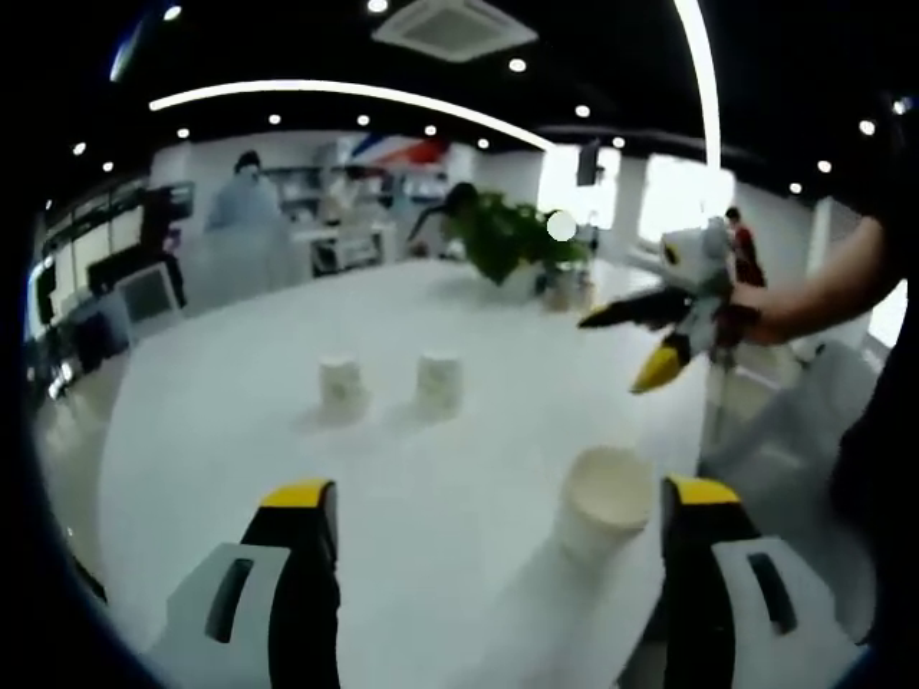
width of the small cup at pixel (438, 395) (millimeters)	57
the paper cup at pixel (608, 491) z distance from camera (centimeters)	18.3
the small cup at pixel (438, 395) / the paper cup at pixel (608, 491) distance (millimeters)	245
